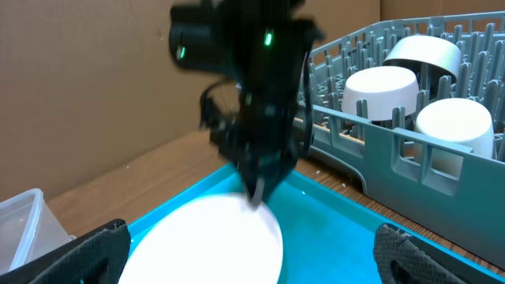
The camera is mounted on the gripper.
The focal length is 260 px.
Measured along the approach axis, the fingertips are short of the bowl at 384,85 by 11.6 inches.
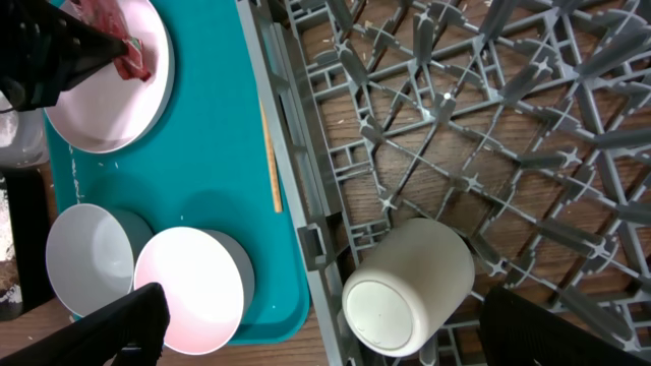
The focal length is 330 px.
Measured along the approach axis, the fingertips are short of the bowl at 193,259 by 7.7 inches.
